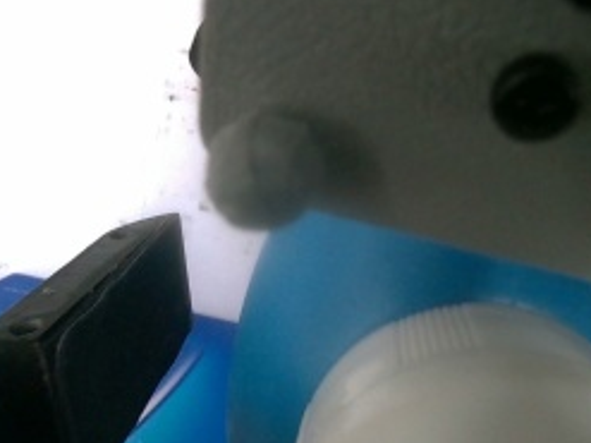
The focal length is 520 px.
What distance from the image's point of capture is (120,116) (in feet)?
1.195

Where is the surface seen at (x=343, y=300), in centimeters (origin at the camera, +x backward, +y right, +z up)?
(-7.2, 0.7, -1.1)

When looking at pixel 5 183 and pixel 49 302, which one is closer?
pixel 49 302

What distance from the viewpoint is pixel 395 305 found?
0.068 metres

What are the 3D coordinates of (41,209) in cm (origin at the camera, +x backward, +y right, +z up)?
(-38.8, -17.5, 0.9)

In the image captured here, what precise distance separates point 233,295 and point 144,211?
8.5 centimetres

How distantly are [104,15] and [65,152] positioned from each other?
0.312 feet

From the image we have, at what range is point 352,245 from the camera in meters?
0.073

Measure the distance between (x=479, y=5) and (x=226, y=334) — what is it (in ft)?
1.146

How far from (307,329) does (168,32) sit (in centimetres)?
31.6

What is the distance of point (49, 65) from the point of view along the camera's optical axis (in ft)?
1.189

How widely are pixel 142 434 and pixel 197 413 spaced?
3.1 centimetres

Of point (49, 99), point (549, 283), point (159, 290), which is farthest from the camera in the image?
point (49, 99)

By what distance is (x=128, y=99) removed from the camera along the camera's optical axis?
14.20 inches

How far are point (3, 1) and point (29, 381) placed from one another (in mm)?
365

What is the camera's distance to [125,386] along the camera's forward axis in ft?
0.271

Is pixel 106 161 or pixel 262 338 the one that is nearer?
pixel 262 338

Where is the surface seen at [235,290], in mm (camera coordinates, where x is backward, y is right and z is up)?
(-384, -41, -49)

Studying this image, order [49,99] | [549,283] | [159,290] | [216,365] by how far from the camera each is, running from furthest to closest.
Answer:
[49,99] > [216,365] > [159,290] > [549,283]

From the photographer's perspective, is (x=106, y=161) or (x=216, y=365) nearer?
(x=216, y=365)

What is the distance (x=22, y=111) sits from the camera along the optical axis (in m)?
0.372

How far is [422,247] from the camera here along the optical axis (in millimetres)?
68

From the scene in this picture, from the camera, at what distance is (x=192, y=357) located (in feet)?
1.091
